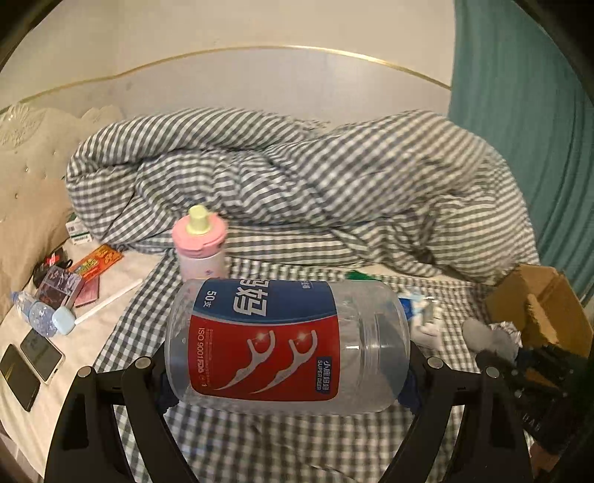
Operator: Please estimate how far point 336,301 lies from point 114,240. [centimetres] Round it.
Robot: Around 50 centimeters, point to point.
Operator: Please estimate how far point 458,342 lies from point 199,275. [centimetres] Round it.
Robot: Around 47 centimeters, point to point.
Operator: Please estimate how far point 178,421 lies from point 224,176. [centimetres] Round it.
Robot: Around 39 centimeters, point to point.
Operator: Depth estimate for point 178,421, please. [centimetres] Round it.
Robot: Looks like 20 centimeters.
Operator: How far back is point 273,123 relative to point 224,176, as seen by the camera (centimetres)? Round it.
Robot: That's about 9 centimeters.
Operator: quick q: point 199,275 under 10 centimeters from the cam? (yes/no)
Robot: no
